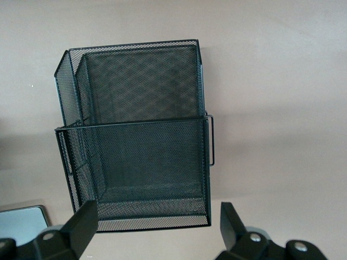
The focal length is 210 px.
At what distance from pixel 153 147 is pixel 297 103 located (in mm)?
345

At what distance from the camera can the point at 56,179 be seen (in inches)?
20.62

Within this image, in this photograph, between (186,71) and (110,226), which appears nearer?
(110,226)

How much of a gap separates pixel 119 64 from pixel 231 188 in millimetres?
396

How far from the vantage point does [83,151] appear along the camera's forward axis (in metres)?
0.419

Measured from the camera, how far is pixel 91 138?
46.2 centimetres

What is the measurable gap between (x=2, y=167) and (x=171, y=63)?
0.489 metres

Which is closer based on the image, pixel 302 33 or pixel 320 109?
pixel 302 33

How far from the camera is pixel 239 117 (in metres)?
0.483

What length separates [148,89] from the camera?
46.9cm

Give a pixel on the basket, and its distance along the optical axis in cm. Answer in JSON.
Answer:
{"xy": [141, 136], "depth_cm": 49.2}

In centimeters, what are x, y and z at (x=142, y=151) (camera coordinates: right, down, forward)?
(-7.8, 5.0, 50.1)

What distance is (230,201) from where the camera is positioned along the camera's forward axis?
53.3 centimetres

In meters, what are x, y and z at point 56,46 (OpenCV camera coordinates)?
(-0.257, -0.182, 0.450)

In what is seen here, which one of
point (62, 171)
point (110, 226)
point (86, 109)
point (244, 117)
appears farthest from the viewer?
point (62, 171)

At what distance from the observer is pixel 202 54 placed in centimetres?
45.2

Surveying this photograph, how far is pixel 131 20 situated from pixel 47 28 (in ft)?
0.588

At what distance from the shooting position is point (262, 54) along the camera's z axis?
1.476 ft
